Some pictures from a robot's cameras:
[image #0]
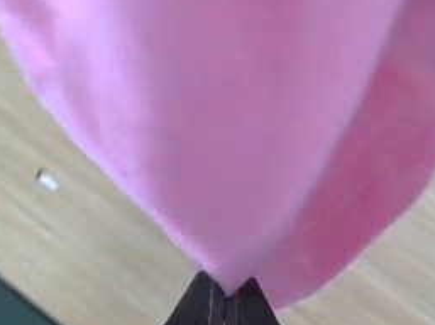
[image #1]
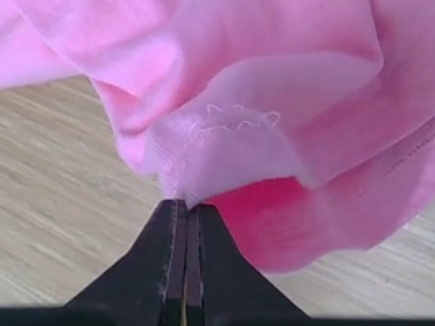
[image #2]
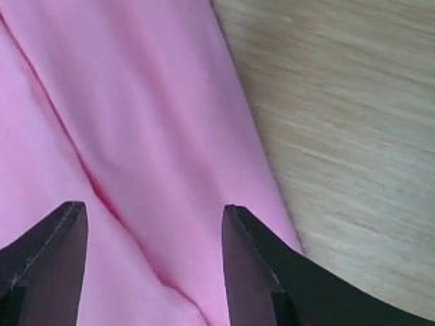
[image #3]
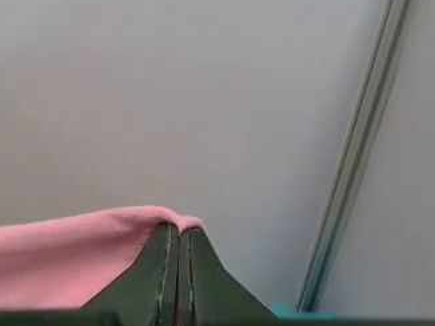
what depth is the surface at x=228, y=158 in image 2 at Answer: It's 26.6 cm away.
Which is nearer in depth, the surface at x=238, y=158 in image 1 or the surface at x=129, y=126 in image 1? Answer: Should be the surface at x=238, y=158 in image 1.
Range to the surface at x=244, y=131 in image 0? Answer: Roughly 22.3 cm.
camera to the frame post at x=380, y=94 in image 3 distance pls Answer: 74.0 cm.
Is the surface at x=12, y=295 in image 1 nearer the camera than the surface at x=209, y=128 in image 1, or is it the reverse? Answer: The surface at x=209, y=128 in image 1 is in front.
